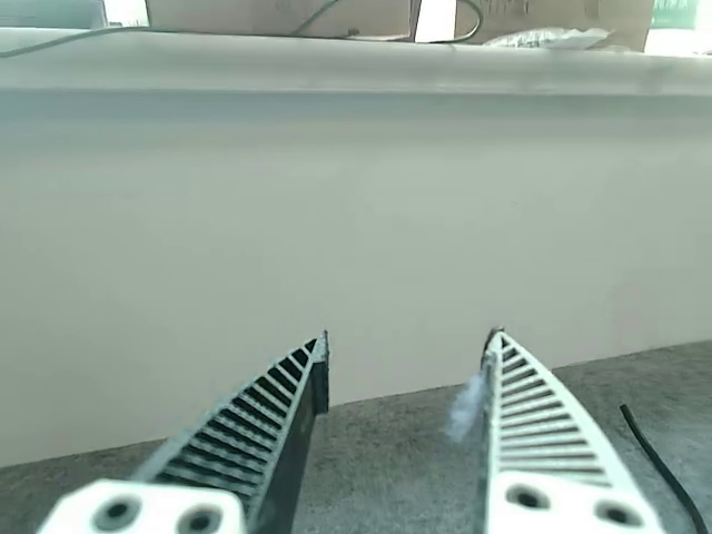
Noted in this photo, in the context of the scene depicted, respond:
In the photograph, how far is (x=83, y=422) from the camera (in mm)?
350

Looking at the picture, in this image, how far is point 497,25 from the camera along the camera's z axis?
0.38m

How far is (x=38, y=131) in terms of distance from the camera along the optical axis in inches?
11.65

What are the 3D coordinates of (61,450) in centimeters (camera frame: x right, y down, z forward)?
(-20.4, 12.7, 35.0)

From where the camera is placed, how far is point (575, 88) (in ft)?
1.22

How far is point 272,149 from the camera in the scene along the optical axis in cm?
33.8

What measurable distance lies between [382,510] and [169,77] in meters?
0.28

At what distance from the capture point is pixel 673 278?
0.48 meters

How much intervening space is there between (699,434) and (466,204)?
23.6cm

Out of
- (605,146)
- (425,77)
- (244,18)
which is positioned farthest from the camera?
(605,146)

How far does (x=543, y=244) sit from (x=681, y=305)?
0.18 m

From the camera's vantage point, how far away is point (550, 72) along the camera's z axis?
357 millimetres

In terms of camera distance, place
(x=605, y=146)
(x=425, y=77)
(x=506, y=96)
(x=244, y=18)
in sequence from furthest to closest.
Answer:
(x=605, y=146) > (x=506, y=96) > (x=425, y=77) > (x=244, y=18)

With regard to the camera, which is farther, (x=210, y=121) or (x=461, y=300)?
(x=461, y=300)

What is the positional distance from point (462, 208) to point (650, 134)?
0.18 meters

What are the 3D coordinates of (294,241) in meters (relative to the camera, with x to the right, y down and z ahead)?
(-0.045, -0.018, 0.361)

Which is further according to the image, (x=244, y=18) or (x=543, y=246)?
(x=543, y=246)

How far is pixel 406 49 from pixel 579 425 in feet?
0.91

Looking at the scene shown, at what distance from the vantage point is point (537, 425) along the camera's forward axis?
3.76 inches

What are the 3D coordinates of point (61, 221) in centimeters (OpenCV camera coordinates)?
(-18.3, -2.8, 31.4)

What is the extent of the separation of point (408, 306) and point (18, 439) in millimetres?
290

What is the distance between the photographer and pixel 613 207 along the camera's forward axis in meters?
0.43

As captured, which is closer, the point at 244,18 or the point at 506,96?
the point at 244,18
